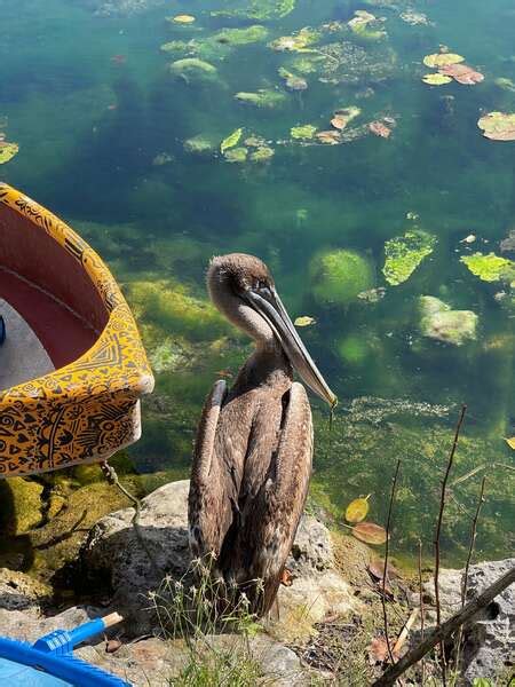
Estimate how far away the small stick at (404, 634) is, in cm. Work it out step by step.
Edge pixels: (418, 607), (392, 655)
Actual size ≈ 18.9 cm
Size in pixels = √((418 − 392)² + (655 − 607)²) = 55 px
Focal length ≈ 870 px
Depth = focal length × actual size / size in pixels = 870 × 18.9 / 55 = 299.0 cm
